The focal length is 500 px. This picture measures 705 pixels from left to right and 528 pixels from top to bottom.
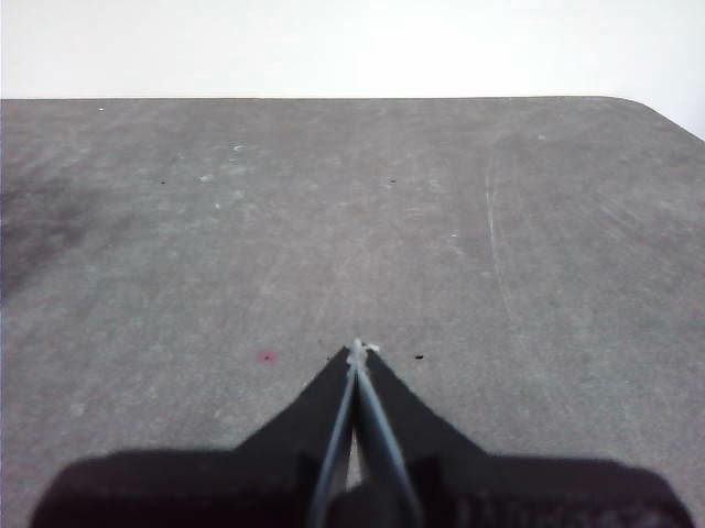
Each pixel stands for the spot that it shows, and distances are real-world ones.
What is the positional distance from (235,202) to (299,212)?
6.2 cm

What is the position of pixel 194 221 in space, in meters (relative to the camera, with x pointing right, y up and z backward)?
(-0.141, 0.035, -0.422)

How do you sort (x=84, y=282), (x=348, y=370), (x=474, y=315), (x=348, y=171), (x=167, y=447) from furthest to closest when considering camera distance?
(x=348, y=171), (x=84, y=282), (x=474, y=315), (x=167, y=447), (x=348, y=370)

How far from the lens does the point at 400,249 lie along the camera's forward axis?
15.34 inches

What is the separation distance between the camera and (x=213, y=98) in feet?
2.345

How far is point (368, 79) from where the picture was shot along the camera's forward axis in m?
0.698

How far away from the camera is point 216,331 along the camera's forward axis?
309 mm

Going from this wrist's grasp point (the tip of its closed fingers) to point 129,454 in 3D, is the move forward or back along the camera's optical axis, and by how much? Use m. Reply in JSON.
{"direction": "back", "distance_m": 0.076}

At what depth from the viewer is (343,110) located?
0.679m

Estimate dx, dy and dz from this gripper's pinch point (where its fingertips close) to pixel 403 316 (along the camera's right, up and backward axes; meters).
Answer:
(0.028, -0.009, -0.189)

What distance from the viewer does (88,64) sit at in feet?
2.224

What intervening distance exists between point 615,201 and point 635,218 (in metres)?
0.030

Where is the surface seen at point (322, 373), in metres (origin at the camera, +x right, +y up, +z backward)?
(-0.009, -0.025, -0.110)

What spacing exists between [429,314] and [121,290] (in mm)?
210

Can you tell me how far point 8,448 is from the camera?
0.240 metres

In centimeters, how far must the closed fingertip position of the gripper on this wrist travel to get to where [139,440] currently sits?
16.8

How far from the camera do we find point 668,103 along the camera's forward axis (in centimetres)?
72.0

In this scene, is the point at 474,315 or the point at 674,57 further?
the point at 674,57

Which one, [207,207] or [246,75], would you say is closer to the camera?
[207,207]

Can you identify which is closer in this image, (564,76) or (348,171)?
(348,171)

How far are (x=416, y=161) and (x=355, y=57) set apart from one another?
234 mm

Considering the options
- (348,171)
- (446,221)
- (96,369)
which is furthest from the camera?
(348,171)

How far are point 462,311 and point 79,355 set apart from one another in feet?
0.770

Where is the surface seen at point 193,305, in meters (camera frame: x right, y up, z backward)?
(-0.112, -0.029, -0.330)

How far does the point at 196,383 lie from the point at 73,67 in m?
0.604

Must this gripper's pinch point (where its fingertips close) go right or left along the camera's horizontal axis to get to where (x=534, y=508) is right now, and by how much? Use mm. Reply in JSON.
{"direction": "right", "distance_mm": 19}

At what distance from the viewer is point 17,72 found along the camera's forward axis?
68.1 cm
